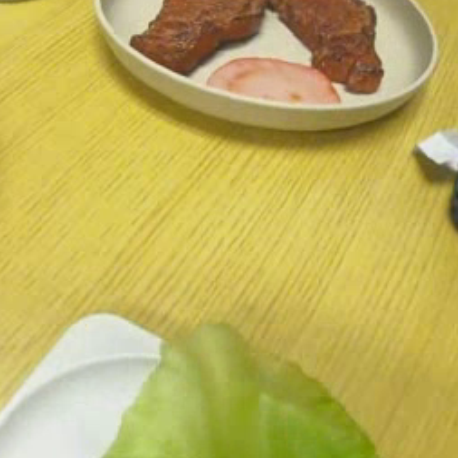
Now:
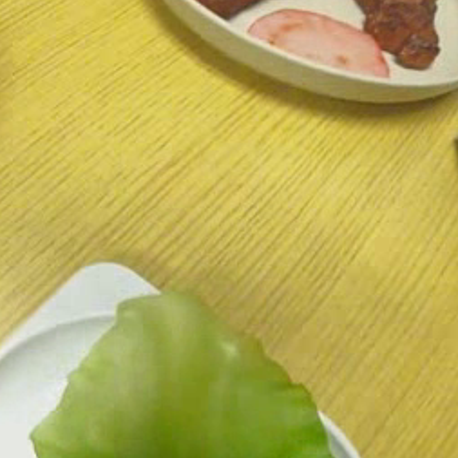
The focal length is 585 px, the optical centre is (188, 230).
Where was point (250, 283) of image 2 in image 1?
[245, 306]
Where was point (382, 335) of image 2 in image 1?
[377, 336]
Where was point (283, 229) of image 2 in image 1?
[266, 254]
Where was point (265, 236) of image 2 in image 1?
[251, 263]
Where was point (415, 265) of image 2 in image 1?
[396, 269]
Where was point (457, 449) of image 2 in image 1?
out of view
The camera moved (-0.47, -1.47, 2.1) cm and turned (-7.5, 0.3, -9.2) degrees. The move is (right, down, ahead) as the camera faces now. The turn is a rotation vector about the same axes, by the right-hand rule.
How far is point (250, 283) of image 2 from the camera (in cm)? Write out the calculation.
Match in image 1: (245, 306)
Lens distortion: too large to triangulate
Depth ≈ 21.3 cm
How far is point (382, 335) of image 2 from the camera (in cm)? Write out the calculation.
Match in image 1: (377, 336)
Lens distortion: too large to triangulate
Depth ≈ 21.2 cm
